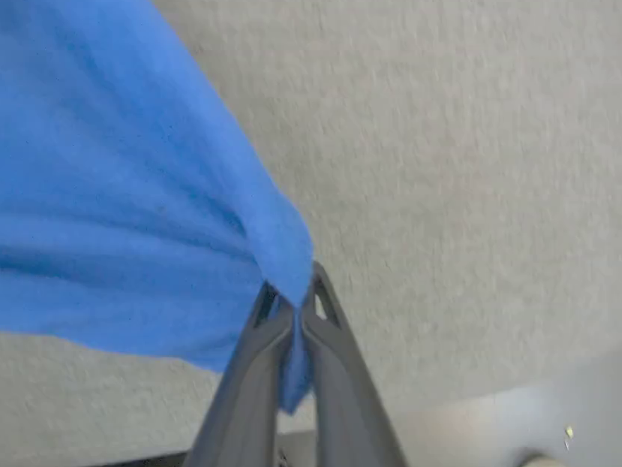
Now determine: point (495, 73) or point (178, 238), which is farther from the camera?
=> Point (495, 73)
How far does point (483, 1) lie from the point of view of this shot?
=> Around 19.1 centimeters
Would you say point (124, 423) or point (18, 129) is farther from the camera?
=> Point (124, 423)
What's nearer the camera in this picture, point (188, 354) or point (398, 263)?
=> Point (188, 354)
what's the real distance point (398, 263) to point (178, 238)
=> Around 10.6 centimeters
